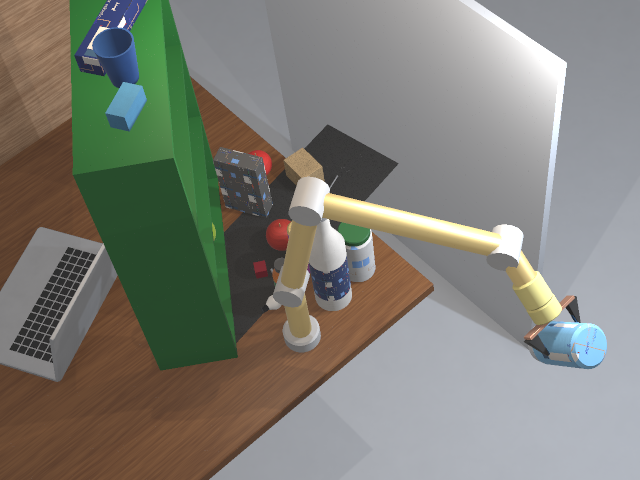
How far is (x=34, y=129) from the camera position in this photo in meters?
2.672

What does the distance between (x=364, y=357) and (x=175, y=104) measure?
3.791 ft

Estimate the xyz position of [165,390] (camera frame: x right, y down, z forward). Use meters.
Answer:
(-0.306, 0.298, 2.300)

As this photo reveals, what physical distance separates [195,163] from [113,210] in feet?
1.534

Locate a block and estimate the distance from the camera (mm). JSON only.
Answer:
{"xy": [126, 106], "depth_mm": 1816}

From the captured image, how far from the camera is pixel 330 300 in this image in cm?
233.1

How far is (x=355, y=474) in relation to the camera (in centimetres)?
289.1

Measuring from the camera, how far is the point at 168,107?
72.95 inches

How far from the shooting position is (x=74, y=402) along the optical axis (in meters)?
2.305

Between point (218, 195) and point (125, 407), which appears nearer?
point (125, 407)

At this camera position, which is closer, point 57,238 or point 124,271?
point 124,271

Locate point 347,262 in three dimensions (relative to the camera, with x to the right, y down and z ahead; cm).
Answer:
(5.4, 4.4, 228.2)

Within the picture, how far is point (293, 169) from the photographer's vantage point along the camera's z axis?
8.230 feet

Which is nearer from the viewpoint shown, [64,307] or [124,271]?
[124,271]

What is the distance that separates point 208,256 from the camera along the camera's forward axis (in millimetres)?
2198

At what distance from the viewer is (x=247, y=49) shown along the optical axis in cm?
374.2

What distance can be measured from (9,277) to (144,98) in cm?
78.9

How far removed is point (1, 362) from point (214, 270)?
0.521 metres
